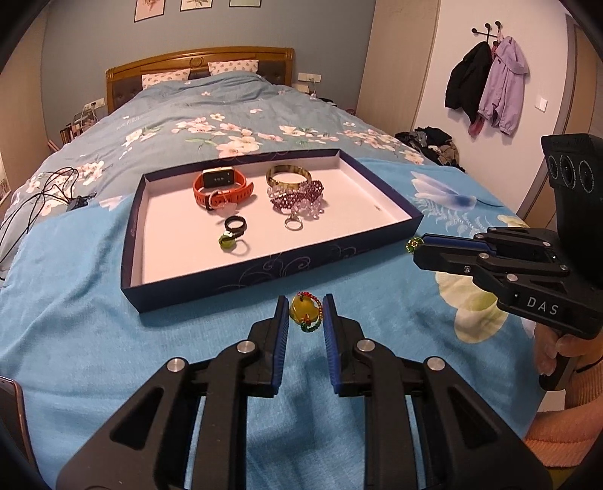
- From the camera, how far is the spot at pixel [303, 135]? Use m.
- ~0.770 metres
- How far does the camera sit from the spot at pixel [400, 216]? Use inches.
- ~10.6 inches
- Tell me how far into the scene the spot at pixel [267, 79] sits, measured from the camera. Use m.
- ~1.716 metres
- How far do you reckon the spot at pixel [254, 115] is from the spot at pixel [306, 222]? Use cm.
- ~89.4 centimetres
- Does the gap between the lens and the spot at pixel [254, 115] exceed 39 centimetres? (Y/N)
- Y
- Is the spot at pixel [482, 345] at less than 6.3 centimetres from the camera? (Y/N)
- N
